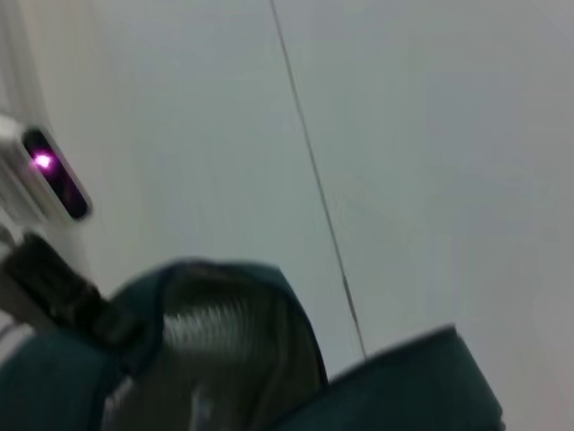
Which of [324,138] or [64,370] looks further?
[324,138]

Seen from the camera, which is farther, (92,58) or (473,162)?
(92,58)

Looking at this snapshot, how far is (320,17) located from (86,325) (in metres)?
0.398

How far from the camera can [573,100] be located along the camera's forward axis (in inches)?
21.20

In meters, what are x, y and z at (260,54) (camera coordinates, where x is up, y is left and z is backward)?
(0.165, 0.027, -0.789)

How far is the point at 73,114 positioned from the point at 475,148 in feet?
2.596

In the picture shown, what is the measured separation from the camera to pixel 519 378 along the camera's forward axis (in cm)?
64.2

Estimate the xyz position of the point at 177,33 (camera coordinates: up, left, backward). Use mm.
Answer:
(213, 128, -905)

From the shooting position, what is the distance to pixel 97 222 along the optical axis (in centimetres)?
125.0

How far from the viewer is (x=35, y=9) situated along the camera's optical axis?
1.249m

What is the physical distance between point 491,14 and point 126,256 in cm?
76.3

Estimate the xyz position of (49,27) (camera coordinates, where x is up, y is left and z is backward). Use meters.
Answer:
(0.297, 0.376, -1.221)

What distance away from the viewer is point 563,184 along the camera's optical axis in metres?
0.563

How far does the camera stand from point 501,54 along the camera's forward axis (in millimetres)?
572

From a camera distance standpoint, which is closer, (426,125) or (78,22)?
(426,125)

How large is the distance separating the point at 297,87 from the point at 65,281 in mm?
386

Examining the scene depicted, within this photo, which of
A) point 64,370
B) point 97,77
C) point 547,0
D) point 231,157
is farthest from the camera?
point 97,77

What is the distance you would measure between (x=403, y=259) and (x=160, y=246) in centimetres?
47.0

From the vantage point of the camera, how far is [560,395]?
2.029ft

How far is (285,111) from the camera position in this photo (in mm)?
780

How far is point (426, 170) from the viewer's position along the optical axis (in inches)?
25.79

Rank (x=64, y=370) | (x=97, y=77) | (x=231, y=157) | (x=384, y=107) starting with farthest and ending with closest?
1. (x=97, y=77)
2. (x=231, y=157)
3. (x=384, y=107)
4. (x=64, y=370)

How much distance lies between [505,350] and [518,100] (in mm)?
209
